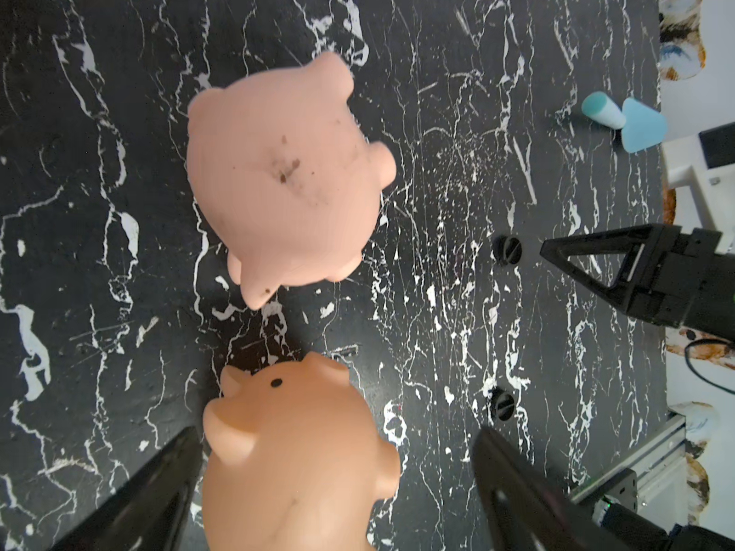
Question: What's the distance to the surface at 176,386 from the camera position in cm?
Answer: around 20 cm

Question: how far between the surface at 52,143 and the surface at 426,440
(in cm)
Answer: around 37 cm

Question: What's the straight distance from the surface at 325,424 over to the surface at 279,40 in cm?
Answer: around 25 cm

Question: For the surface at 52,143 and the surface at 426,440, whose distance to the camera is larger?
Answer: the surface at 426,440

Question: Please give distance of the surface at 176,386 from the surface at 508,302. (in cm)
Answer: around 34 cm

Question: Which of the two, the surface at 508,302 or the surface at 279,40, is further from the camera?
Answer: the surface at 508,302

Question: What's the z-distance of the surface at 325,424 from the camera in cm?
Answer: around 16 cm

